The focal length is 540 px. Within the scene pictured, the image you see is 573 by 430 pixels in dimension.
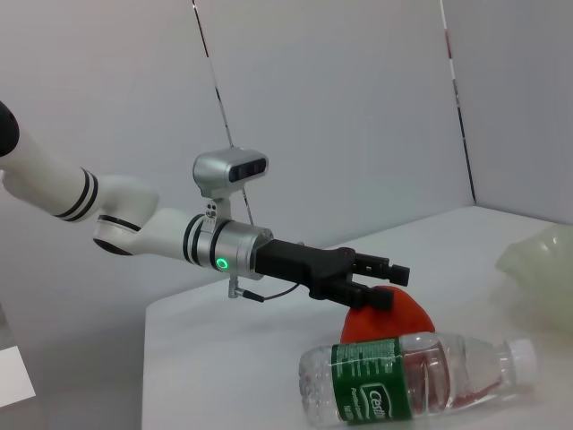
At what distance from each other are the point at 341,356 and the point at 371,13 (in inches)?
24.71

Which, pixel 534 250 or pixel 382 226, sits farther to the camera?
pixel 382 226

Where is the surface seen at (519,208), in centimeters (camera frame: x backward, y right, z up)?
(-85.6, 35.6, 1.2)

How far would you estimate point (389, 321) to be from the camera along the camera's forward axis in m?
0.49

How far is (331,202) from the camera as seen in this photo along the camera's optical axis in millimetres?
923

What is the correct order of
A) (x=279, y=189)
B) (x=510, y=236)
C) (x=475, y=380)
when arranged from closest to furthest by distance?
(x=475, y=380) → (x=510, y=236) → (x=279, y=189)

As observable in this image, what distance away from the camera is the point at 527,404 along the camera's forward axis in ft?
1.33

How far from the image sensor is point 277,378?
528mm

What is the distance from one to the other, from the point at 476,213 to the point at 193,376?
57.0 centimetres

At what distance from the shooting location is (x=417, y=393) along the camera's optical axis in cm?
40.5

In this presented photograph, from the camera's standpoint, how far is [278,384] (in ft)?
1.69

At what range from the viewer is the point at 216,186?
1.752 ft

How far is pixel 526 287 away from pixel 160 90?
58.2cm

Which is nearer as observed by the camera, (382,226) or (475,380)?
(475,380)

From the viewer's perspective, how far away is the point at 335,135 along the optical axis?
0.90 meters

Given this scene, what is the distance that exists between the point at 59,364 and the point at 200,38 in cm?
55.3

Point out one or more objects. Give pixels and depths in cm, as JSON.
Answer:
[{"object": "orange", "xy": [395, 317], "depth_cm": 49.0}, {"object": "bottle", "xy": [412, 381], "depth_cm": 40.4}]

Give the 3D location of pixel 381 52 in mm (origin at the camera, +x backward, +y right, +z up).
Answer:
(-887, 145, 267)
